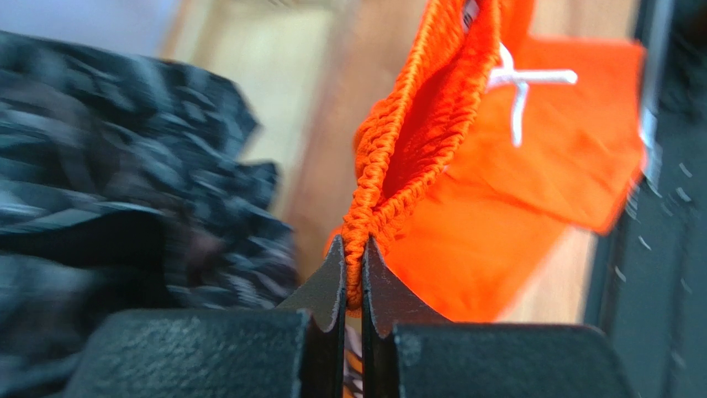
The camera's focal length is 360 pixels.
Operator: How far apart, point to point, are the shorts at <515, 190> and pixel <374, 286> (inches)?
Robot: 15.0 inches
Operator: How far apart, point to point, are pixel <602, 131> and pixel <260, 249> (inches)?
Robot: 16.8 inches
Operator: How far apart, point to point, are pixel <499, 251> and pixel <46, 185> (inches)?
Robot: 16.7 inches
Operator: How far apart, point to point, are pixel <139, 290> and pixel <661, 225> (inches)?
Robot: 20.2 inches
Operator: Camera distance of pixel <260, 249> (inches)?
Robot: 15.6 inches
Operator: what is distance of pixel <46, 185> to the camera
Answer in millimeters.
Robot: 223 millimeters
